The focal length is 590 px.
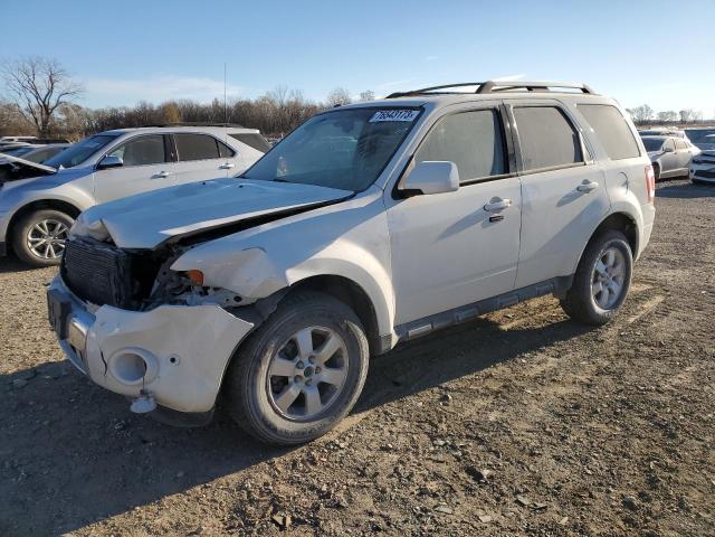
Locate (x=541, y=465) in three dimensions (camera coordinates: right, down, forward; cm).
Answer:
(97, 104, 310)

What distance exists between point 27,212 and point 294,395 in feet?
19.5

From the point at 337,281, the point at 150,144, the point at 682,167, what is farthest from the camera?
the point at 682,167

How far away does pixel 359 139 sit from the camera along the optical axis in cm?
403

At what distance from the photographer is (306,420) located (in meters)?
3.28

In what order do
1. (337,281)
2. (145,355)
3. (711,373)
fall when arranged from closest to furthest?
(145,355), (337,281), (711,373)

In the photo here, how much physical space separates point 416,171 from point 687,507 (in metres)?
2.18

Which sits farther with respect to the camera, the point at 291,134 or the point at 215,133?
the point at 215,133

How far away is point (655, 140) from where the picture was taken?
18.3 m

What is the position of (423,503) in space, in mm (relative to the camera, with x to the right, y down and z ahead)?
(317, 1123, 2801)

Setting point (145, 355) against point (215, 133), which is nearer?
point (145, 355)

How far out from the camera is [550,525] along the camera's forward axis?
2646mm

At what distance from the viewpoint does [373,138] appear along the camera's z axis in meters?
3.93

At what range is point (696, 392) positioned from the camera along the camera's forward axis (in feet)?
12.8

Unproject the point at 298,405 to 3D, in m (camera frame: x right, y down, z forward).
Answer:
(-0.33, 0.78, 3.32)

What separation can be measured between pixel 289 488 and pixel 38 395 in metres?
2.07

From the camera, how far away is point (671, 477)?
9.79 feet

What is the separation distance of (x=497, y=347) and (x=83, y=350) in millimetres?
3067

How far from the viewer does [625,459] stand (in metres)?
3.14

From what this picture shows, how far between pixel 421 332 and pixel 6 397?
2789mm

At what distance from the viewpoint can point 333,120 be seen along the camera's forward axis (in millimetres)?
4430

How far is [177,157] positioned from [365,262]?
5.96m
